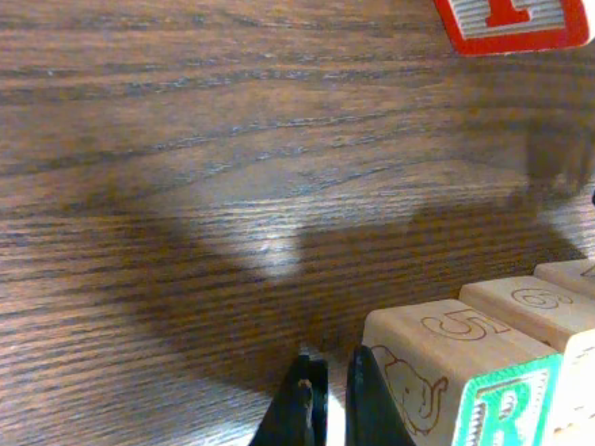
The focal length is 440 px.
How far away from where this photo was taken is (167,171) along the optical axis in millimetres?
78

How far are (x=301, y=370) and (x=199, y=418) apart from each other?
0.026 meters

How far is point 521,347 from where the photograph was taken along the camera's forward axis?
3.55 inches

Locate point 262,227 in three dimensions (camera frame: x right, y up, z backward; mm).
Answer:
(-7, -1, -88)

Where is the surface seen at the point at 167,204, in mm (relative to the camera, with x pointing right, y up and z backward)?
(-23, 3, -79)

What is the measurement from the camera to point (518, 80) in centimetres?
11.0

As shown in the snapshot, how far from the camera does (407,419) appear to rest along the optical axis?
8.9cm

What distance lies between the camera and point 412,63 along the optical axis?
0.311 feet

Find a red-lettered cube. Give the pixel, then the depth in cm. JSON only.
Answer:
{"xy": [523, 6], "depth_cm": 7.4}

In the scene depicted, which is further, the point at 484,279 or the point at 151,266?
the point at 484,279

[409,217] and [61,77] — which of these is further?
[409,217]

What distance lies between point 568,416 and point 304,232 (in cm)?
7.6

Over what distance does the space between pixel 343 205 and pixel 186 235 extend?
3.4 centimetres

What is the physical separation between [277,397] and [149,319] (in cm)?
2.8

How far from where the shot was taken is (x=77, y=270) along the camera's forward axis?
0.075 m

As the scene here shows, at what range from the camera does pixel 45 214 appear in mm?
71

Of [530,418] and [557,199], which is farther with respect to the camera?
[557,199]

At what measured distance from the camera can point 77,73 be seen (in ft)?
0.225
